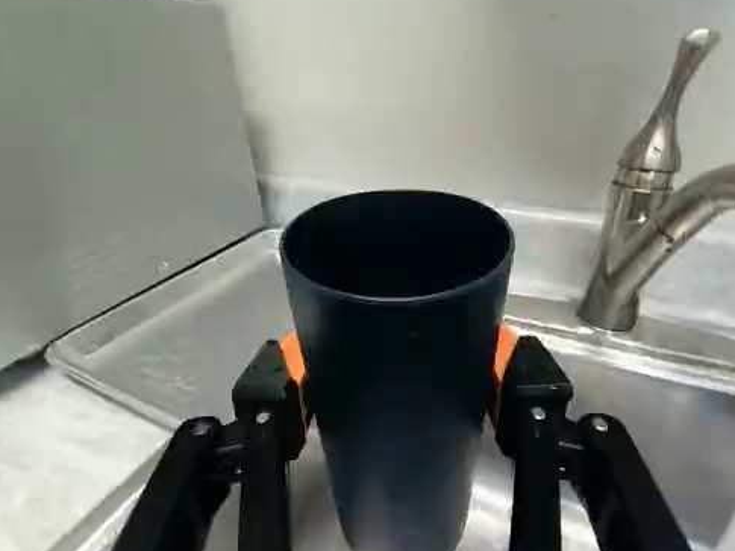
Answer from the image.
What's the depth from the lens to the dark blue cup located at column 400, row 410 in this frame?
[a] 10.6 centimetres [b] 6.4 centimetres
a
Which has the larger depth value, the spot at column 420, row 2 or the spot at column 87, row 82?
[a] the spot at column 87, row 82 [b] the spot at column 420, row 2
b
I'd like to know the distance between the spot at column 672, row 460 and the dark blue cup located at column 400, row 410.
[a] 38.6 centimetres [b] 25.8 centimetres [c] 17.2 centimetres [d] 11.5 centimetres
a
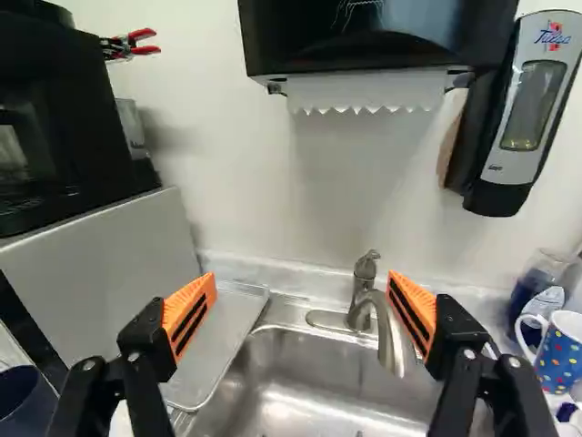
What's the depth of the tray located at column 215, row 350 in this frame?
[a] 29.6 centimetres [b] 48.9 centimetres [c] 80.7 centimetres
b
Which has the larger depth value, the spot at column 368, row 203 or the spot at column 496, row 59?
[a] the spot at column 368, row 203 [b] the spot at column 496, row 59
a
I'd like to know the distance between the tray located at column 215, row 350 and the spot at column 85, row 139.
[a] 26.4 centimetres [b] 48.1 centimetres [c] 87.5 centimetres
b
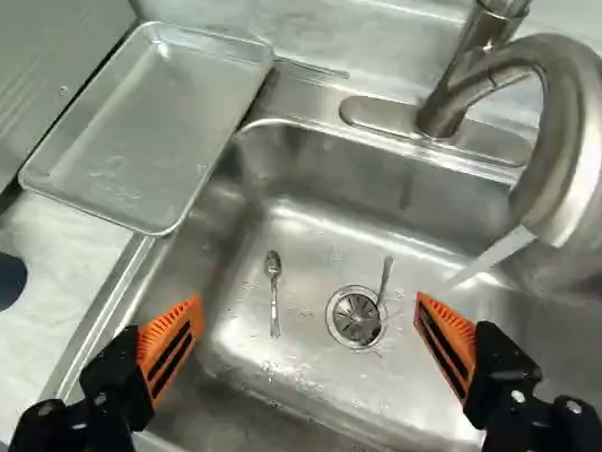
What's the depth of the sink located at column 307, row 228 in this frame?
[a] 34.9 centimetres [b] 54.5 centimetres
b
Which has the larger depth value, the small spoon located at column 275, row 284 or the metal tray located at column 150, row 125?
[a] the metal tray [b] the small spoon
b
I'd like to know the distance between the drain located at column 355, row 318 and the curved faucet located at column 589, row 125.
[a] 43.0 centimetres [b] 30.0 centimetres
a
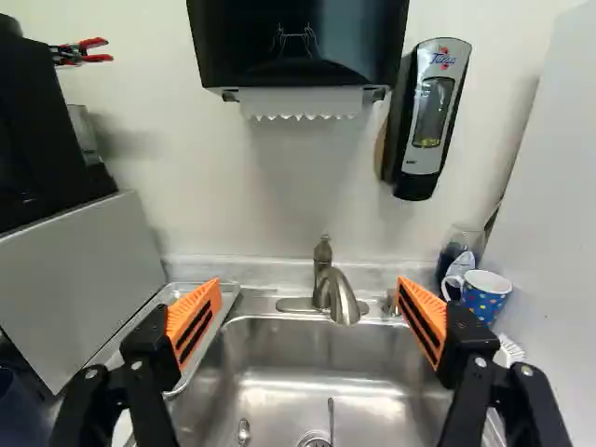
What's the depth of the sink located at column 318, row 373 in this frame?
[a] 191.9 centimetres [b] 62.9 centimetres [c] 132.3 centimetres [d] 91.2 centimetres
b
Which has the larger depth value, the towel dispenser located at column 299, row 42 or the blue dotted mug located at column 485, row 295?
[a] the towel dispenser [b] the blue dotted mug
b
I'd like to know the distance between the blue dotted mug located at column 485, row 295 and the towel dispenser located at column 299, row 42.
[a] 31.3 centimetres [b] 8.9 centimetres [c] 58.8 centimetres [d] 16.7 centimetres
c
